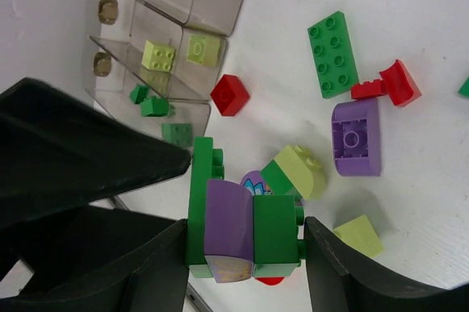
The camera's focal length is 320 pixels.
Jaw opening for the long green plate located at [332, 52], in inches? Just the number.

1.3

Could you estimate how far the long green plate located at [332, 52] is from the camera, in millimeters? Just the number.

264

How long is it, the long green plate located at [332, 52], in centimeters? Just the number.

6.3

